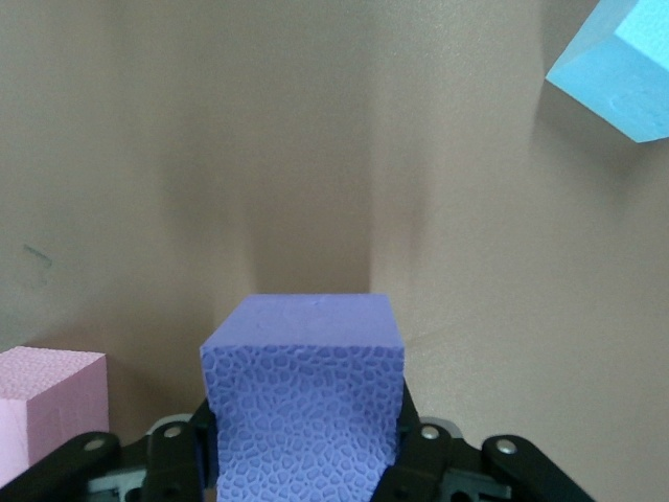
Can you tell how far the purple cube at pixel <303, 403> is from the camera? I need it in cm. Roughly is fine. Reply in plain English.
Depth: 13 cm.
which of the surface at <484, 470> and the surface at <515, 271> does the camera see from farther away
Reply in plain English.
Probably the surface at <515, 271>.
What is the distance between the camera and the surface at <215, 364>? I need it in cm. Roughly is fine. Reply in plain English.
I'd say 12 cm.
So how far away from us is the surface at <592, 244> in this picture? I need it in cm. Roughly is fine. Reply in plain English.
I'd estimate 22 cm.
